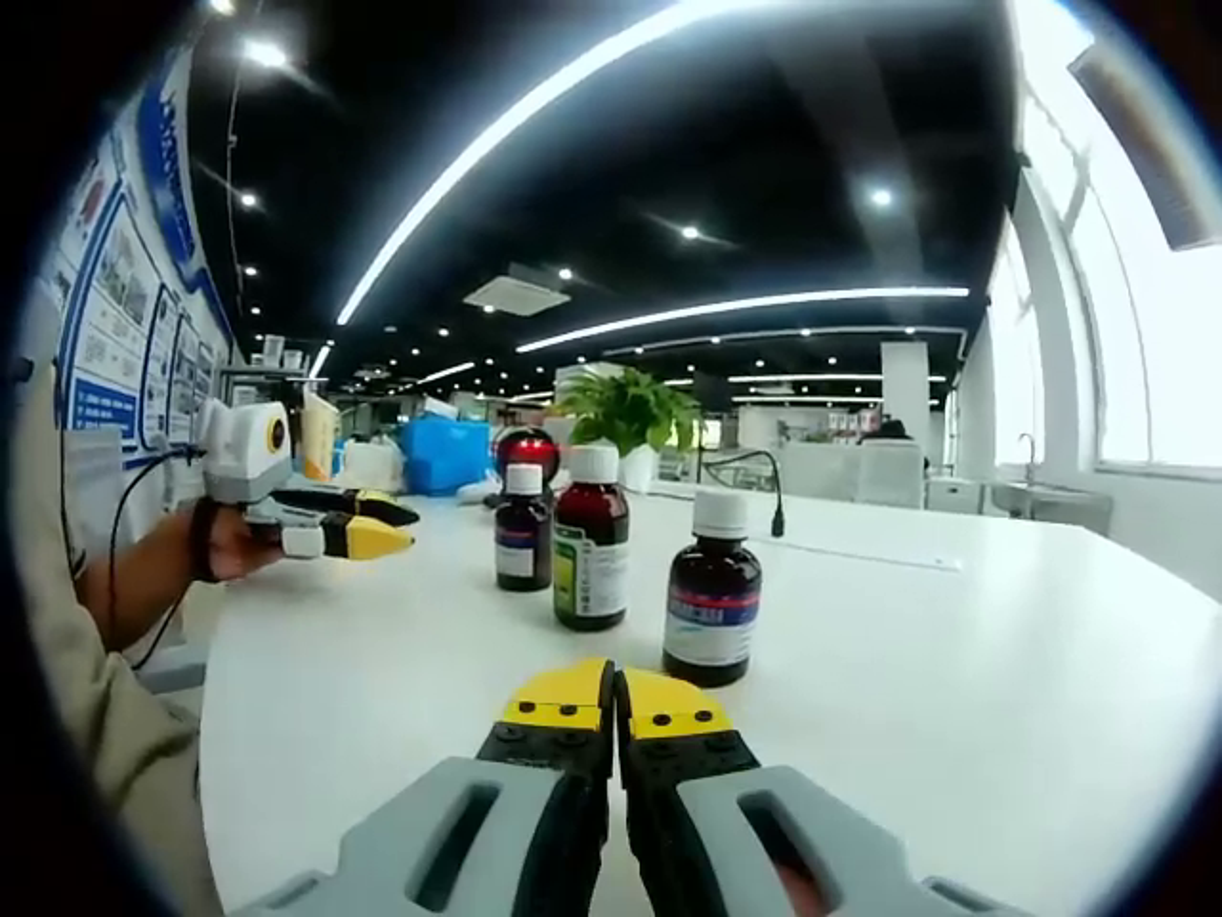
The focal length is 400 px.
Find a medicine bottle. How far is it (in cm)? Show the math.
Location: (715, 574)
Endpoints: (668, 584), (758, 593)
Apparent size = sqrt((758 - 668)^2 + (593 - 584)^2) = 90 px
Real size: about 4.4 cm
Distance = focal length * real size / apparent size = 400 * 4.4 / 90 = 19.6 cm
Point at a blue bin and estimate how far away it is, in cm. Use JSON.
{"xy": [447, 449], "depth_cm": 73.5}
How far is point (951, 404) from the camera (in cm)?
429.4
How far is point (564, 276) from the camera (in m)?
3.84
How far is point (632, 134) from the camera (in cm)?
192.3
